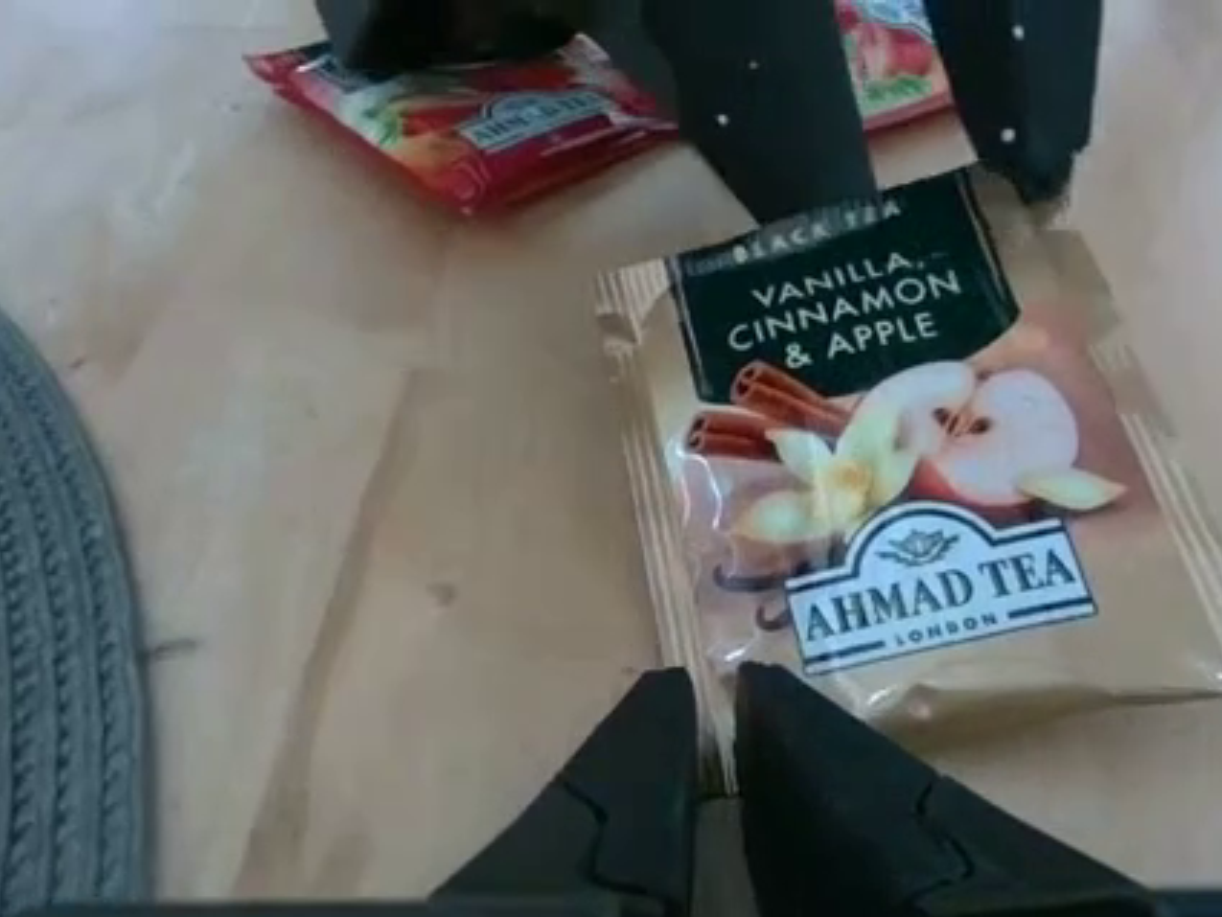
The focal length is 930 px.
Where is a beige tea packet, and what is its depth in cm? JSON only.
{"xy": [933, 533], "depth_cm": 10.4}
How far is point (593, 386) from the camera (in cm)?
12.3
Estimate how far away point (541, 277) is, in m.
0.13
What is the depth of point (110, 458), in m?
0.12
